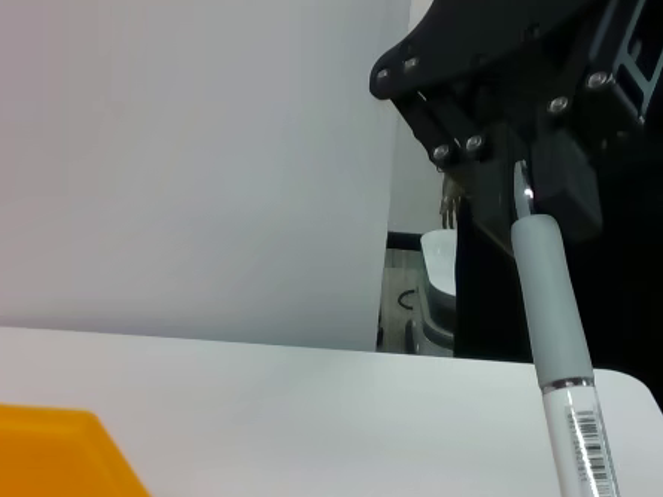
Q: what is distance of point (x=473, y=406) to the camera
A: 0.658 m.
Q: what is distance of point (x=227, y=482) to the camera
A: 0.562 m.
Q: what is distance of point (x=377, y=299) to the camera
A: 0.754 m.
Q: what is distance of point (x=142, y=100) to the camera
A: 0.678 m.
